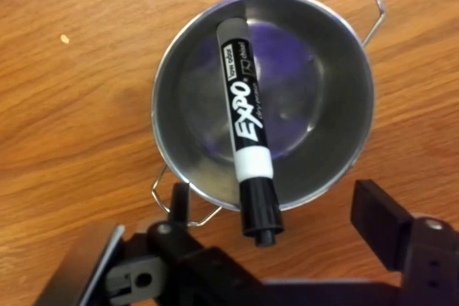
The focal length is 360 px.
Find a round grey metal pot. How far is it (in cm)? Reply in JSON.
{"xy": [342, 97], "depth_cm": 19.4}
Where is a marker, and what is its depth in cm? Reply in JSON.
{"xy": [247, 112], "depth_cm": 17.5}
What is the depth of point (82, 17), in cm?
22.3
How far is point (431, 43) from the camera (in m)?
0.214
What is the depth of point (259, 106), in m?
0.180
